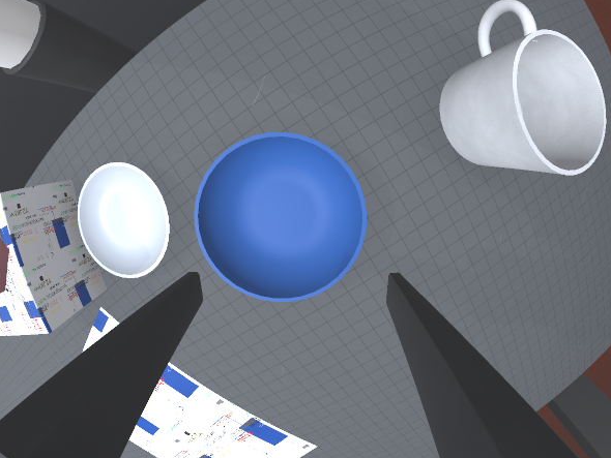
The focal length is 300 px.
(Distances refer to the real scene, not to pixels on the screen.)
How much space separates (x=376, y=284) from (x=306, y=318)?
0.226 ft

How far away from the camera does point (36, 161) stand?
0.643 meters

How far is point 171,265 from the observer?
25.2 centimetres

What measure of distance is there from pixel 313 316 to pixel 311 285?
50mm

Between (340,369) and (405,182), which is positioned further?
(340,369)

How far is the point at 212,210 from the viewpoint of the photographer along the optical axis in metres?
0.220

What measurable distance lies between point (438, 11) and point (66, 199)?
374 millimetres

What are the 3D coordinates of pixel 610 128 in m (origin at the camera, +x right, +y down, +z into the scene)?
(0.353, -0.117, 0.211)

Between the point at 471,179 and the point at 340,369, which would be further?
the point at 340,369

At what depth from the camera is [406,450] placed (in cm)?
31.1

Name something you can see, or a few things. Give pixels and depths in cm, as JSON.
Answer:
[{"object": "box", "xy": [40, 260], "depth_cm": 18.0}, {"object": "bowl", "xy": [280, 216], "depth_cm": 23.6}, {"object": "mug", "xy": [544, 95], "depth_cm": 17.4}]

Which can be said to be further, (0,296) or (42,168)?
(42,168)

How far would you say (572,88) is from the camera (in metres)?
0.141

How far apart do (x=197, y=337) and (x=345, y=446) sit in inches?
8.90

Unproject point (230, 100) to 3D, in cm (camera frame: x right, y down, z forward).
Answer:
(-5.9, -10.1, 21.9)

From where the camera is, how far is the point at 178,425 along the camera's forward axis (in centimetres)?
30.3

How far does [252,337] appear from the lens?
0.877 ft

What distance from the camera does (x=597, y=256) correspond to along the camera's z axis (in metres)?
0.247
